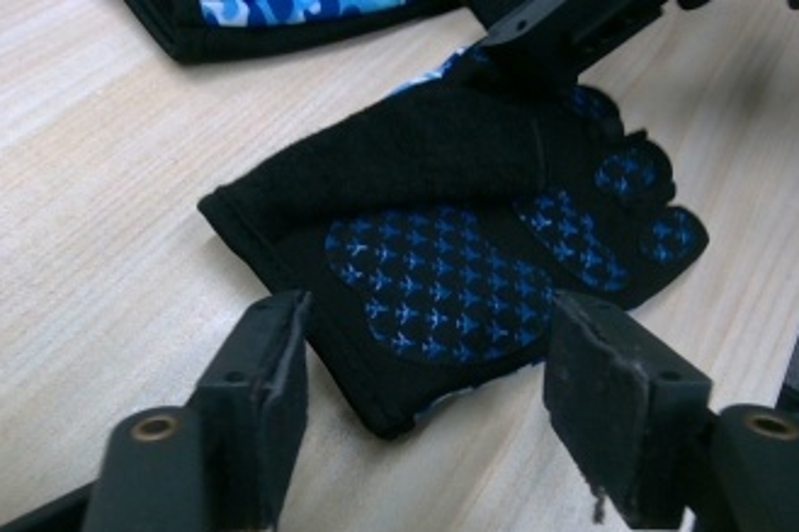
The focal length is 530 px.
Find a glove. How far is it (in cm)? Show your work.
Pixel: (477, 200)
Edges: (388, 101), (531, 360)
Size in pixels = sqrt((531 - 388)**2 + (360 - 101)**2) = 296 px
Actual size ~ 7.4 cm
Distance from the camera = focal length * actual size / size in pixels = 530 * 7.4 / 296 = 13.2 cm
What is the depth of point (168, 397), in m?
0.110
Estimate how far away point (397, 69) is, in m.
0.163
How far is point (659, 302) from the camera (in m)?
0.137
